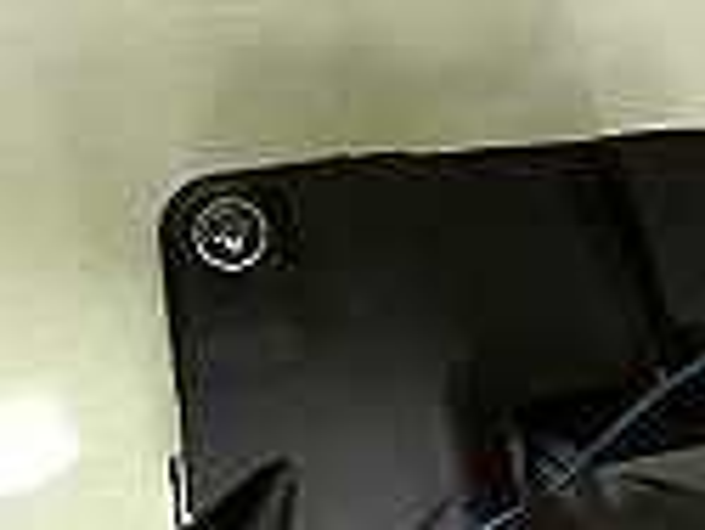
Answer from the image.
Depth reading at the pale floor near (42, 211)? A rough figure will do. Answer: 25 inches
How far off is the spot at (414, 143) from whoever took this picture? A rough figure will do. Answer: 29 inches
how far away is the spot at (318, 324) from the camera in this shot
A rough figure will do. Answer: 15 inches
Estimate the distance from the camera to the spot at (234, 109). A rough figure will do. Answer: 28 inches
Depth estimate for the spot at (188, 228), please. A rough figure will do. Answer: 15 inches
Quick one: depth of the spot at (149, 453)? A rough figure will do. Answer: 25 inches
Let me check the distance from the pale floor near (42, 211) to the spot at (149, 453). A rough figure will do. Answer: 13 inches
